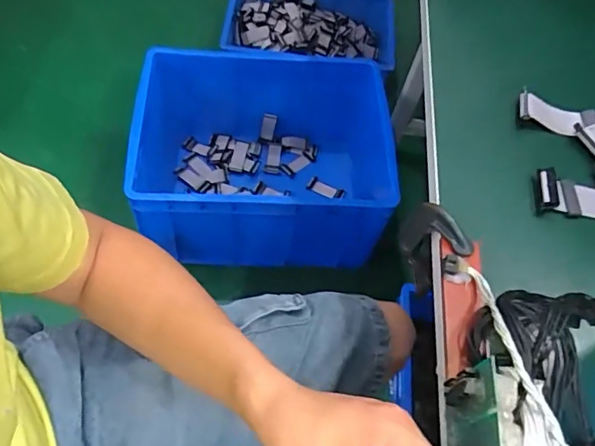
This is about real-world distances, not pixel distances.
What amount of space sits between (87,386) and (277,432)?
233mm

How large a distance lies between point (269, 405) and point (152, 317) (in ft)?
0.438

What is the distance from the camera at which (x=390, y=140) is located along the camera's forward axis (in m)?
1.309

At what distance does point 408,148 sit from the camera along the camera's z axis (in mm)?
1457

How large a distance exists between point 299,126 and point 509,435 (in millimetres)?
1177

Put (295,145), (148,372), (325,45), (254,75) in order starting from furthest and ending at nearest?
(325,45) > (295,145) > (254,75) > (148,372)

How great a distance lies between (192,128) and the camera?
4.592 ft

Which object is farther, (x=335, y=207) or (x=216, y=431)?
(x=335, y=207)

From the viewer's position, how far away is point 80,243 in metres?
0.412

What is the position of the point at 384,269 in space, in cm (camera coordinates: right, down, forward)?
(22.7, 12.1, 137.0)

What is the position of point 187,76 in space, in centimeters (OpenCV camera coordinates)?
(-28.3, -37.9, 132.4)

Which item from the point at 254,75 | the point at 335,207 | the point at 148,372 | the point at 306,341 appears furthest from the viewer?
the point at 254,75

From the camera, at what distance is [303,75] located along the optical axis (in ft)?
4.259

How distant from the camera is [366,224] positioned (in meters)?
1.107

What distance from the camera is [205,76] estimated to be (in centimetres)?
133.2

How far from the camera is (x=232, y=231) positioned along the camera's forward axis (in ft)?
3.610

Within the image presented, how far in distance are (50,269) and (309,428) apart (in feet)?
0.731

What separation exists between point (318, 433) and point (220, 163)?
3.781 ft

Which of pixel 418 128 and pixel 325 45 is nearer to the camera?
pixel 418 128

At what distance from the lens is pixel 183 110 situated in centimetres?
137.6

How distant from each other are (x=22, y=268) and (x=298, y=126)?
110.2 cm

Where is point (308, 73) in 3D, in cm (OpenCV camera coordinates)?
(2.7, -37.4, 128.9)

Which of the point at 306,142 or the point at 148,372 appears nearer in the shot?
the point at 148,372
